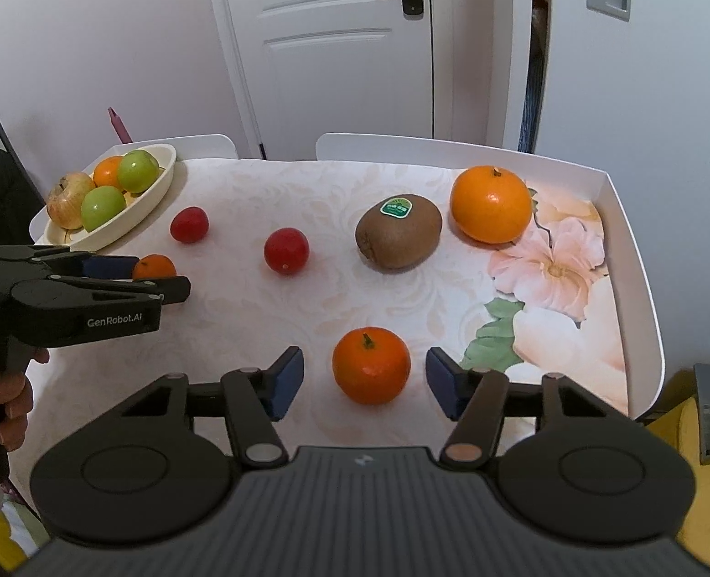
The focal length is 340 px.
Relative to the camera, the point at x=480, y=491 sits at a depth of 4.6 centimetres.
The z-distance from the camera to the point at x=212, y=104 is 111.9 centimetres.
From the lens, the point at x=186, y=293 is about 21.6 centimetres away.
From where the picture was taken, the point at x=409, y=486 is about 4.9 centimetres away.
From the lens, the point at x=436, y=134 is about 110.9 centimetres away.
